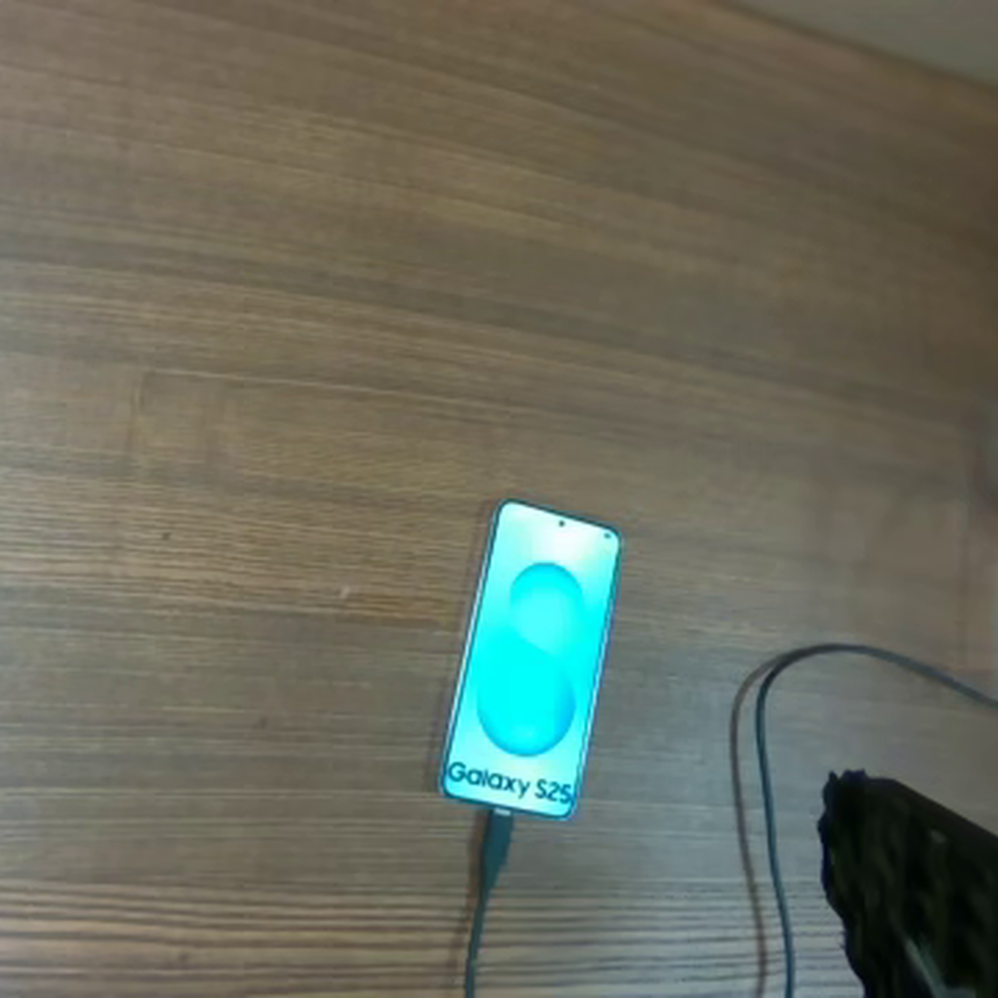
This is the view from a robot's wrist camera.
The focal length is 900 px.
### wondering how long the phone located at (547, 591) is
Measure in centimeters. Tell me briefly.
Tip to tip, the phone located at (547, 591) measures about 14.5 cm.

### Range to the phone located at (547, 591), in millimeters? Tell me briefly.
In this image, the depth of the phone located at (547, 591) is roughly 447 mm.

